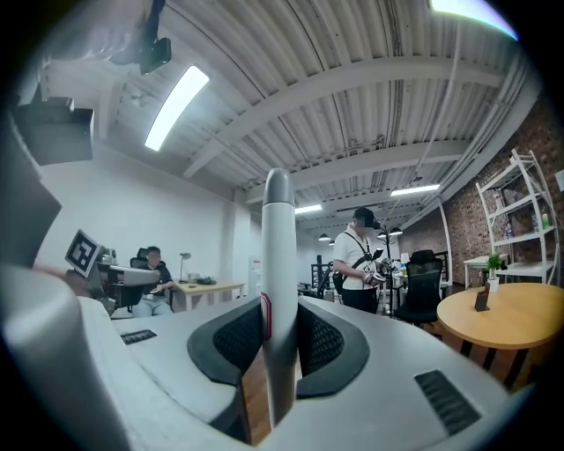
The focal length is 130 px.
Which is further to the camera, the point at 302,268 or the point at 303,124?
the point at 302,268

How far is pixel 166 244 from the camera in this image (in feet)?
9.717

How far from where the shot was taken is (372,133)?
253.0 cm

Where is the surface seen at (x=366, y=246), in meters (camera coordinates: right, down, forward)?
(1.125, 0.323, 1.529)

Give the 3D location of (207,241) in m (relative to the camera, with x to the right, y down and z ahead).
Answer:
(-2.418, 0.687, 4.109)

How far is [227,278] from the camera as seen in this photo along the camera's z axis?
4416 millimetres

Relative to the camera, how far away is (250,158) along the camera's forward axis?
11.728 ft

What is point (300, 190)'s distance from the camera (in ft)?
17.758

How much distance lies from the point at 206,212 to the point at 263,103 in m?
3.622

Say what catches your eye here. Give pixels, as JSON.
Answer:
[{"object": "pale pole", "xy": [278, 229]}]

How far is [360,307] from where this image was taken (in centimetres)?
131.9

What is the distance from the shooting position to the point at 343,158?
3471 millimetres

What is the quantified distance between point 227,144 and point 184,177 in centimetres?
207.7

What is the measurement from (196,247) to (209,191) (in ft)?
6.426

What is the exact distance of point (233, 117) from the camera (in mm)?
2323

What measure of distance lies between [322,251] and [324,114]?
7.761m

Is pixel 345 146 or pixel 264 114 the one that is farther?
pixel 345 146

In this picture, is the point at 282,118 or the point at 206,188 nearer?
the point at 282,118
